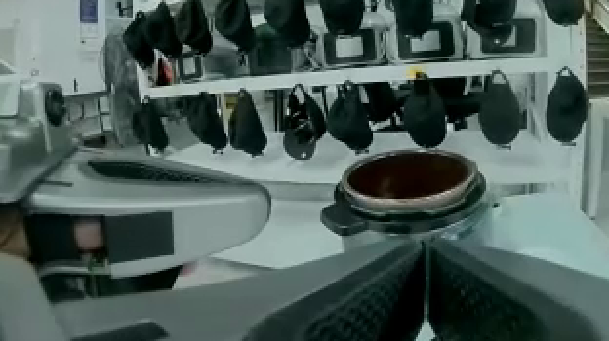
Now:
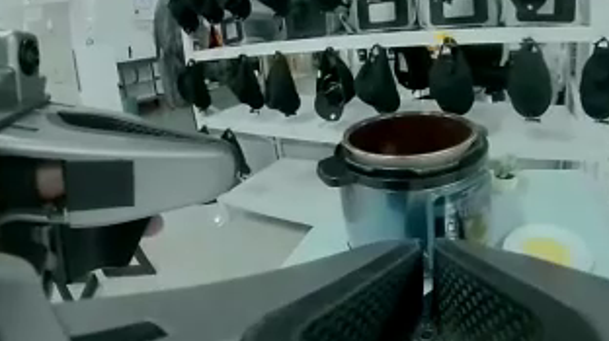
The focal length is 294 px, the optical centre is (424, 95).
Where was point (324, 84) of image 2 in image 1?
[293, 122]
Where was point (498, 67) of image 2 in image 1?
[462, 97]
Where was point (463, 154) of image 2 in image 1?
[465, 193]
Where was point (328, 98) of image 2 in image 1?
[298, 136]
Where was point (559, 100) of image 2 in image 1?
[522, 125]
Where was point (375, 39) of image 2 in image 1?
[346, 75]
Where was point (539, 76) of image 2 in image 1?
[510, 107]
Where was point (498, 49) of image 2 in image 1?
[463, 81]
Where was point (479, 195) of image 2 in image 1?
[483, 228]
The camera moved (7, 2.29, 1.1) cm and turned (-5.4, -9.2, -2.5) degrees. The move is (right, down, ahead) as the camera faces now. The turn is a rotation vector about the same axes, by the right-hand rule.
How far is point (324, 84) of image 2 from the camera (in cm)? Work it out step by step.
Same point in image 1: (293, 122)
Lens distortion: too large to triangulate
Depth by eye ≈ 115.5 cm
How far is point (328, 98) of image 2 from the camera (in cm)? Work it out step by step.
Same point in image 1: (298, 136)
Lens distortion: too large to triangulate
Depth by eye ≈ 114.8 cm
